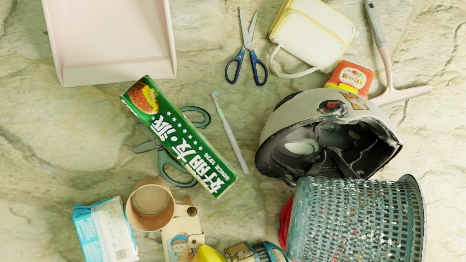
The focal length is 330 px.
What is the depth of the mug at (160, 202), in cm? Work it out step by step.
Opposite edges: (125, 209), (197, 209)
Actual size across the view ≈ 13.6 cm
Size in the image = 197 - 125 = 72 px
Distance from the camera = focal length · actual size / size in the image = 330 · 13.6 / 72 = 62.3 cm
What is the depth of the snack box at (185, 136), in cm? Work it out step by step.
Opposite edges: (132, 85), (227, 189)
Actual size across the view ≈ 25.9 cm
Size in the image = √((227 - 132)² + (189 - 85)²) = 141 px
Distance from the camera = focal length · actual size / size in the image = 330 · 25.9 / 141 = 60.6 cm
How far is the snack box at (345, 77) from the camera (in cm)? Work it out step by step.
Opposite edges: (324, 85), (368, 97)
Actual size across the view ≈ 9.8 cm
Size in the image = √((368 - 324)² + (97 - 85)²) = 46 px
Distance from the camera = focal length · actual size / size in the image = 330 · 9.8 / 46 = 70.3 cm
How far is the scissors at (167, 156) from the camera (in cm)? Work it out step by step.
Opposite edges: (184, 106), (183, 188)
Actual size across the view ≈ 16.5 cm
Size in the image = √((184 - 183)² + (188 - 106)²) = 82 px
Distance from the camera = focal length · actual size / size in the image = 330 · 16.5 / 82 = 66.4 cm
